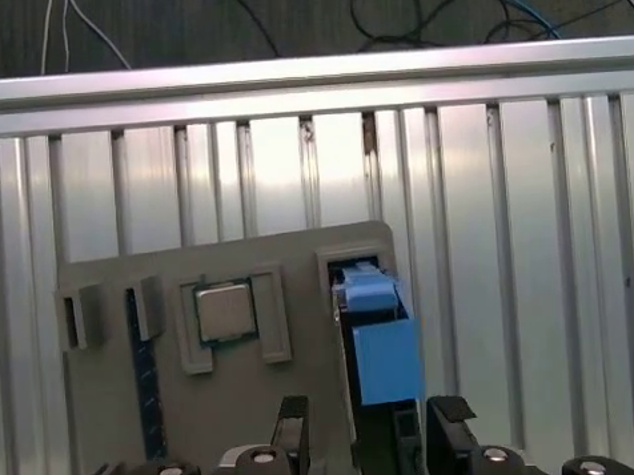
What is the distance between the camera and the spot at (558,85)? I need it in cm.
around 33.0 centimeters

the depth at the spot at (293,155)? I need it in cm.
around 33.6 centimeters

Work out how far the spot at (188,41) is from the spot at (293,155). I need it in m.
around 0.970 meters

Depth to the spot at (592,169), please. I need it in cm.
around 33.3 centimeters

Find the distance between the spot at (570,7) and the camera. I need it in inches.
around 45.8 inches

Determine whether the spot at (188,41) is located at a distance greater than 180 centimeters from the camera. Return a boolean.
false

